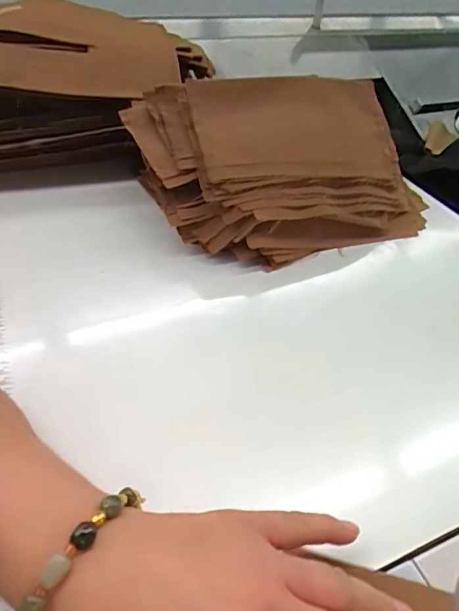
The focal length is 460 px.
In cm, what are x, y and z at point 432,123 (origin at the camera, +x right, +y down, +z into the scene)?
(40.1, -35.9, 91.2)

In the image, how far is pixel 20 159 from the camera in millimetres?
495

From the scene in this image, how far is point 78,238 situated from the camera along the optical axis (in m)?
0.461

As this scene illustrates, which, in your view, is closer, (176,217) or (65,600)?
(65,600)

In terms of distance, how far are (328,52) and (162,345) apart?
79.3 cm

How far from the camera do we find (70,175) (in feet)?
1.817

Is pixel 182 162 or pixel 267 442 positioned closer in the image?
pixel 182 162

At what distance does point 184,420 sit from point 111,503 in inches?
12.57

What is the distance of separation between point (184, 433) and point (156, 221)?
0.789 feet

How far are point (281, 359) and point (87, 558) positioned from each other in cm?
32.7

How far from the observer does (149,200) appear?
514 millimetres

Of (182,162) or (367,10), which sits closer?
(182,162)

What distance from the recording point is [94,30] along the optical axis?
51.9 centimetres

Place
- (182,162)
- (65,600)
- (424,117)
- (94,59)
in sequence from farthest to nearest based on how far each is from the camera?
(424,117) → (94,59) → (182,162) → (65,600)

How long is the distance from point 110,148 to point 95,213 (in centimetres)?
10.3

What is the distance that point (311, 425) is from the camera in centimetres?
52.2

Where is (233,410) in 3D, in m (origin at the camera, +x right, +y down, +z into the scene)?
(0.005, 0.119, 0.519)

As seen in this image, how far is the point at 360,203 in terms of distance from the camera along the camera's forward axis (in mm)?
462

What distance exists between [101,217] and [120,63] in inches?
7.05

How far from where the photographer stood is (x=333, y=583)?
0.663 feet

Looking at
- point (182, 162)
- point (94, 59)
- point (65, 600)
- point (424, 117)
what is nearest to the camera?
point (65, 600)

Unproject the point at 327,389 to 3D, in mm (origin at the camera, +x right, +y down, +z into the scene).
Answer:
(108, 93, 507)

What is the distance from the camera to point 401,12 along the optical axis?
3.562ft
